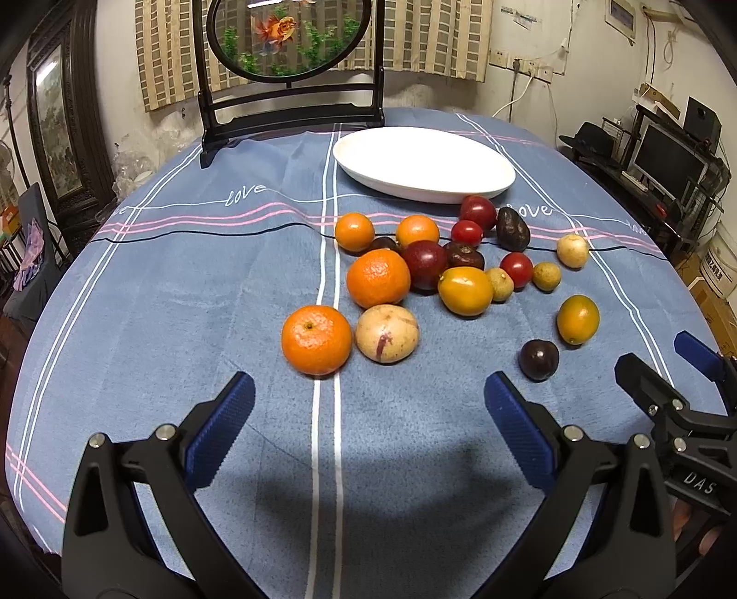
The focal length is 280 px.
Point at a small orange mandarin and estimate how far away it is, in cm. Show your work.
Location: (316, 335)
Endpoints: (281, 340), (352, 340)
Apparent size = 352 - 281 = 71 px
Actual size ≈ 4.3 cm
Distance from the camera = focal length × actual size / apparent size = 280 × 4.3 / 71 = 17.0 cm
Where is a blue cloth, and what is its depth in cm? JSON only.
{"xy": [144, 329], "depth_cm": 18.9}
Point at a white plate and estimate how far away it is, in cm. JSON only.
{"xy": [410, 163], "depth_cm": 38.7}
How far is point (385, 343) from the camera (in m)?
0.168
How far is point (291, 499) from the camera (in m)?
0.121
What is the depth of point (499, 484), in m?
0.124
